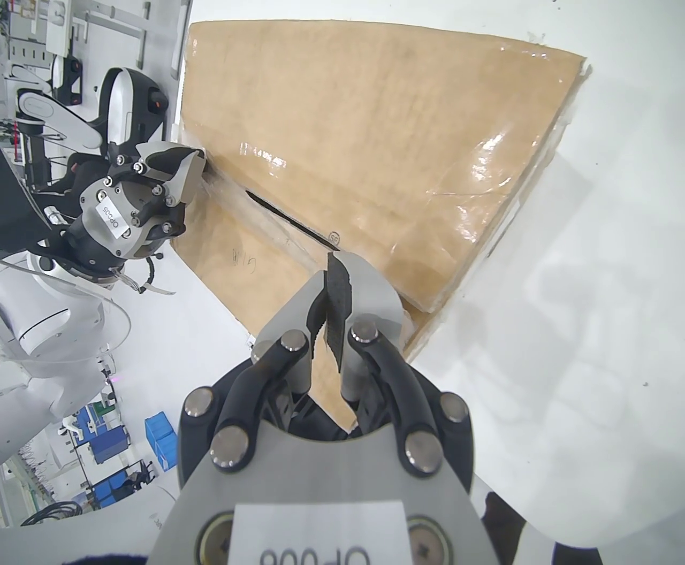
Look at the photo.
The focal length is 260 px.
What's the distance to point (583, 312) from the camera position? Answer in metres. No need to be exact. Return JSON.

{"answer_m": 0.21}

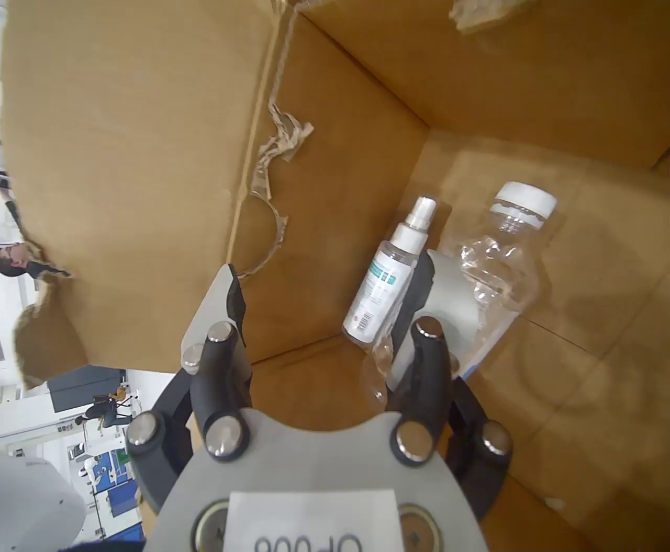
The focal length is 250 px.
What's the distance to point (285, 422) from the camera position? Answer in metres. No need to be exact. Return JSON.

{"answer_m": 0.17}

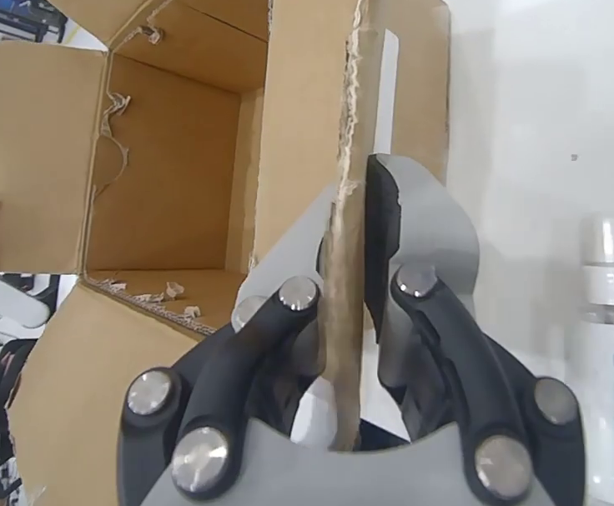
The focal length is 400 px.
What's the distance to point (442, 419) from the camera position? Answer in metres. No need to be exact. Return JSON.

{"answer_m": 0.07}

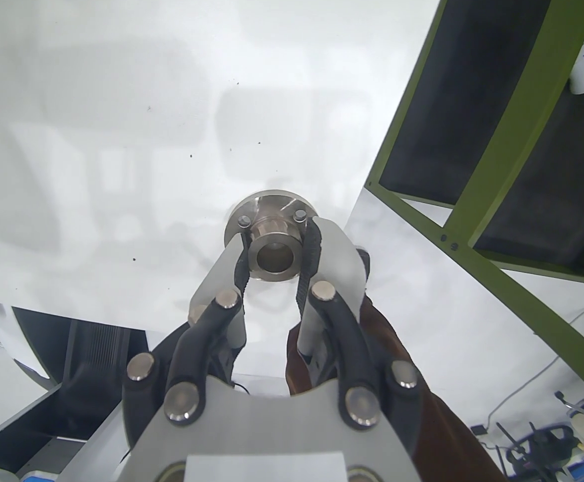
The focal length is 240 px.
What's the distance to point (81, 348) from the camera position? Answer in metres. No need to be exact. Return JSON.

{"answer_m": 0.57}

